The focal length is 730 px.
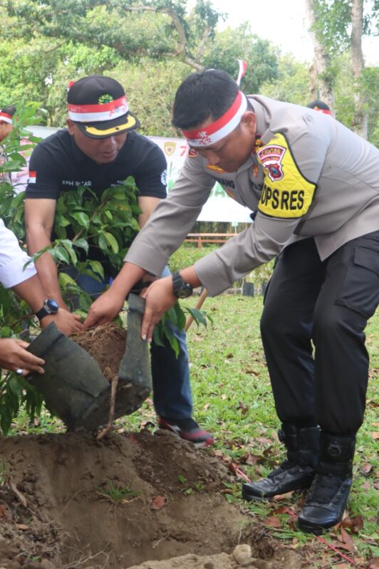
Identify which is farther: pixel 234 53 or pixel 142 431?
pixel 234 53

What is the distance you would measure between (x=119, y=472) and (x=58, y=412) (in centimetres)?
45

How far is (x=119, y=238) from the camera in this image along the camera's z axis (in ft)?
12.5

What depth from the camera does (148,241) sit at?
134 inches

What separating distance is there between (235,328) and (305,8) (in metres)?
15.6

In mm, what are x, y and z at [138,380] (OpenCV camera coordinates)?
(-208, 392, 3002)

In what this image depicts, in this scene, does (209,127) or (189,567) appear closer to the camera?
(189,567)

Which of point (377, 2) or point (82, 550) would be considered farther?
point (377, 2)

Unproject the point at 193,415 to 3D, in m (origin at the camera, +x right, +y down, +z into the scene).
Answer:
(0.03, 0.87, 4.85)

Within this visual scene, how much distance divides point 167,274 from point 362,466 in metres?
1.45

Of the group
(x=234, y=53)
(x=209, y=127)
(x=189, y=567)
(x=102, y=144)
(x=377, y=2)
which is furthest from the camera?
(x=234, y=53)

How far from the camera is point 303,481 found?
135 inches

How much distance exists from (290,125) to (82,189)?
122cm

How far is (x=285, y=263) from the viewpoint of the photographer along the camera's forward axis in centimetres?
343

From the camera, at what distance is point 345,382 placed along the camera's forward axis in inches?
119

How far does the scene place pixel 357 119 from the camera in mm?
19700

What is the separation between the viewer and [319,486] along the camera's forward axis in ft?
10.3

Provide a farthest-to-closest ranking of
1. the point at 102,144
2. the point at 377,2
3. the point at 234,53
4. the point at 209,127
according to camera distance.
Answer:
1. the point at 234,53
2. the point at 377,2
3. the point at 102,144
4. the point at 209,127

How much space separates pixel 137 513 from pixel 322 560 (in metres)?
0.80

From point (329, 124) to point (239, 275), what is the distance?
2.54ft

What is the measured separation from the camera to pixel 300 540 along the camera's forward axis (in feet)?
9.72

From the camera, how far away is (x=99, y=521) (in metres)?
3.09

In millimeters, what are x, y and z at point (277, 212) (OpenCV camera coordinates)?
(345, -283, 2864)
